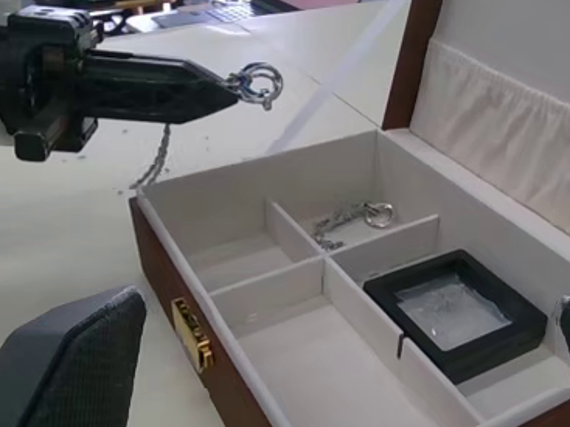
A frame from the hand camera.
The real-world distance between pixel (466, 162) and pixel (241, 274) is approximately 15 cm.
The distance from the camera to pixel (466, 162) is 37 cm.
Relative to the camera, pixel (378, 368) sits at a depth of 29 cm.
